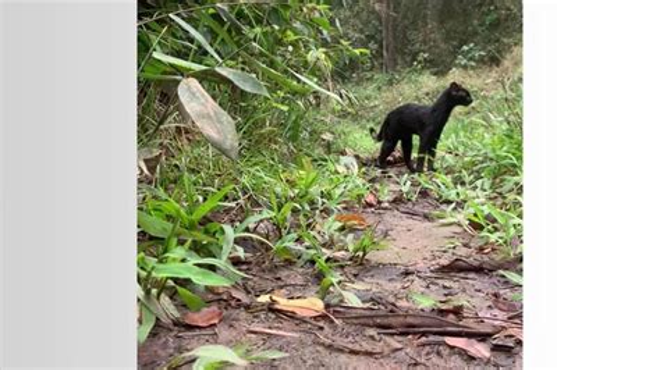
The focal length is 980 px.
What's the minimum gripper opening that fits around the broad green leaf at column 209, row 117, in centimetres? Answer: Approximately 6.3 cm
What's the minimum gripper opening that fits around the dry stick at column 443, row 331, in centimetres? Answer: Approximately 1.2 cm
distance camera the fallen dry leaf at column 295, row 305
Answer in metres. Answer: Approximately 2.227 m
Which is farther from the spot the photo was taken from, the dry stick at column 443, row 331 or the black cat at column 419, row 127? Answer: The black cat
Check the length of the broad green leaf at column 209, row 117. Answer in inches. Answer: Approximately 8.2 in
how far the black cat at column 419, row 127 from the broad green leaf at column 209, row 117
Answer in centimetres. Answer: Approximately 174.1 cm
